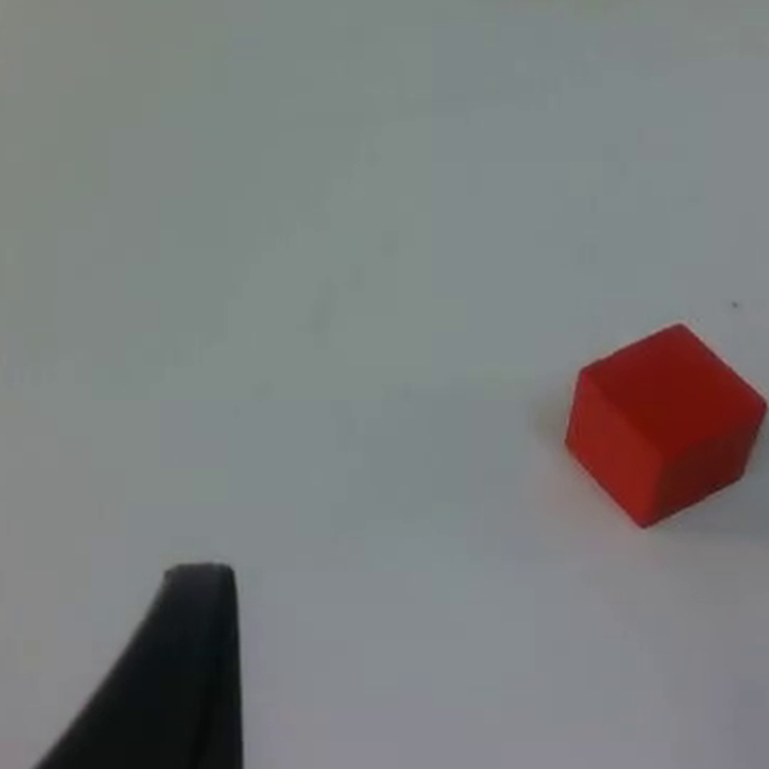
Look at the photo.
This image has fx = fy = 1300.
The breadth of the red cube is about 6.9 centimetres.
